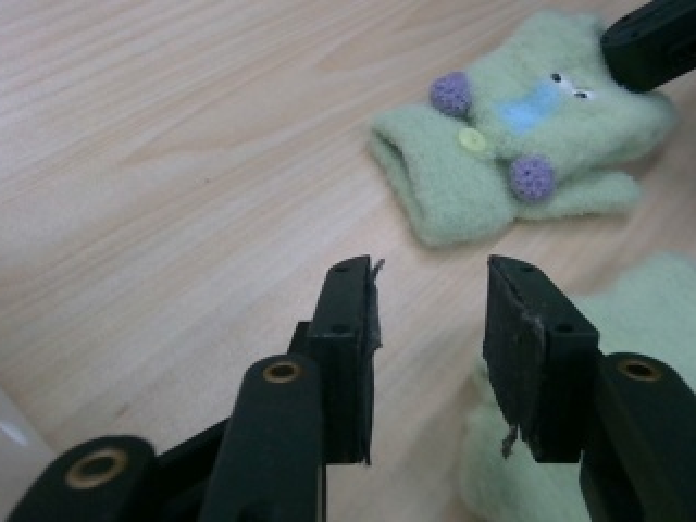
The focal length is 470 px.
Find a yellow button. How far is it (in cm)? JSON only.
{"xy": [473, 140], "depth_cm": 16.6}
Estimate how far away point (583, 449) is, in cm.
7.6
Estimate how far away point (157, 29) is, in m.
0.193
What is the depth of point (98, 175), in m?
0.156
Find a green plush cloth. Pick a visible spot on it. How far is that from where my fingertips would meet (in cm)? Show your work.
Where the fingertips would meet: at (436, 288), depth ≈ 11.2 cm
Green plush cloth: at (538, 107), depth ≈ 17.1 cm
Ahead = object depth - fingertip depth = 17.1 - 11.2 = 5.9 cm
Right of the fingertips ≈ 4.3 cm
Down from the fingertips ≈ -6.2 cm
Distance = √(ahead² + right² + down²) = √(5.9² + 4.3² + (-6.2)²) = 9.6 cm
